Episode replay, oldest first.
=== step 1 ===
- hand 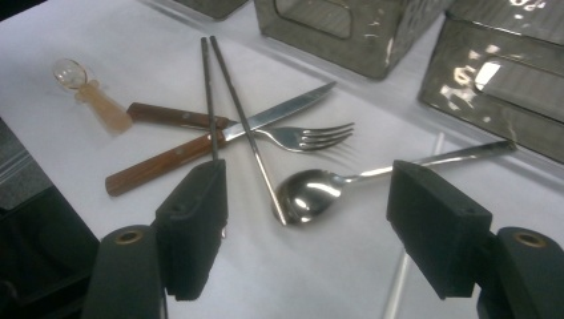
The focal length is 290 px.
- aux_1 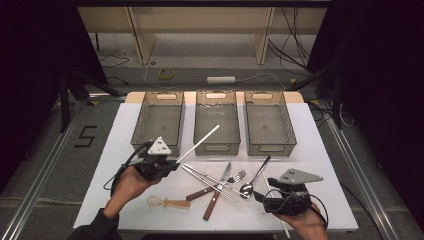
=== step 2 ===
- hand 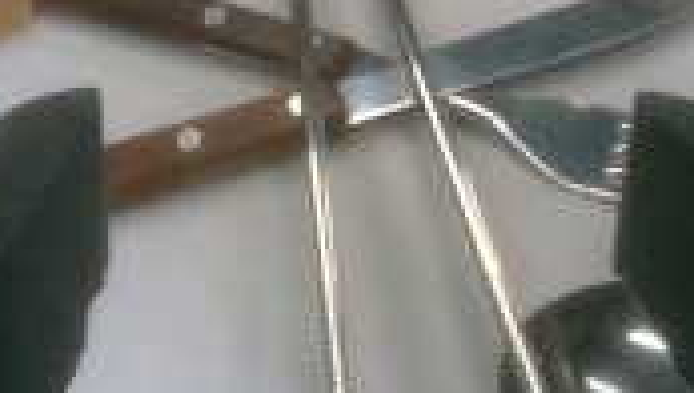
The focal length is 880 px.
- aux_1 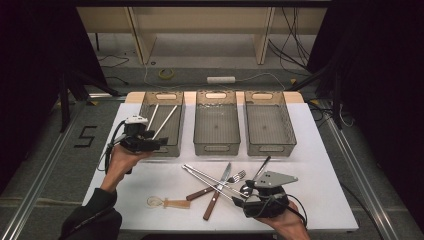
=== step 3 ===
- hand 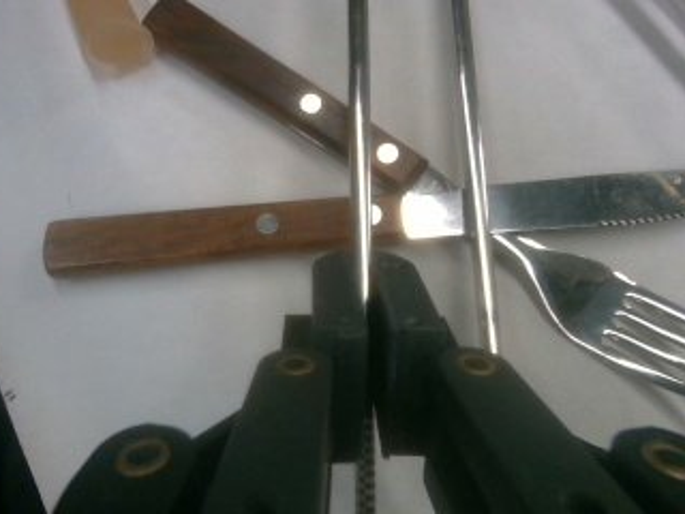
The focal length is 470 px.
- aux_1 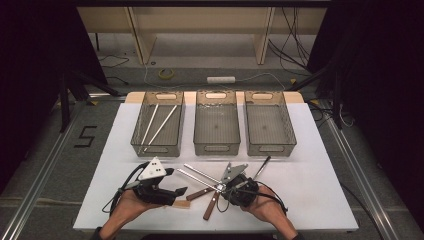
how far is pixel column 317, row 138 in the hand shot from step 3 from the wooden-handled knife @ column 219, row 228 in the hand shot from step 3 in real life 0.039 metres
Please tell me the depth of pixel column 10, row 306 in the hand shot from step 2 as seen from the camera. 0.072 metres
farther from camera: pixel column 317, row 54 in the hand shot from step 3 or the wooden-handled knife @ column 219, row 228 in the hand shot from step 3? pixel column 317, row 54 in the hand shot from step 3
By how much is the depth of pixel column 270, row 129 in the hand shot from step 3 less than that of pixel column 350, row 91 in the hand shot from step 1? 0.117 metres
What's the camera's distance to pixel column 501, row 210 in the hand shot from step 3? 0.130 metres
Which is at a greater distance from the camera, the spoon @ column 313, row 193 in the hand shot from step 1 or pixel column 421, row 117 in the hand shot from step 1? pixel column 421, row 117 in the hand shot from step 1
